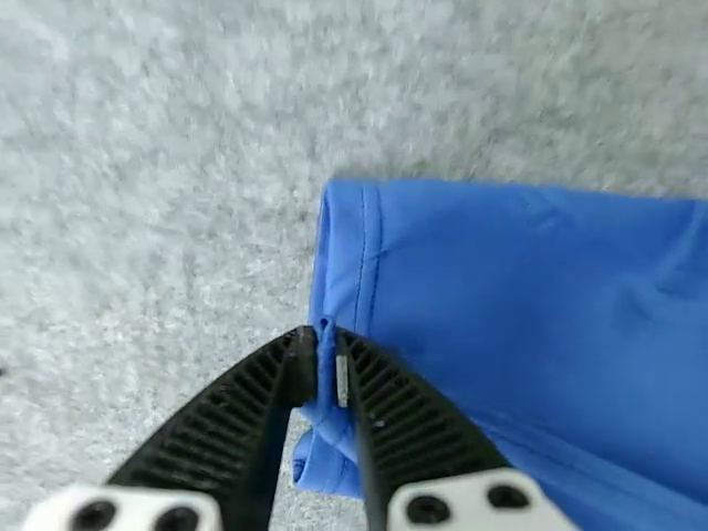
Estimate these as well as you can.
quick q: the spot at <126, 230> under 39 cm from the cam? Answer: yes
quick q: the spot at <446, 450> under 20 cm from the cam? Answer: yes
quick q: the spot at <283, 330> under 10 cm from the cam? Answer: no
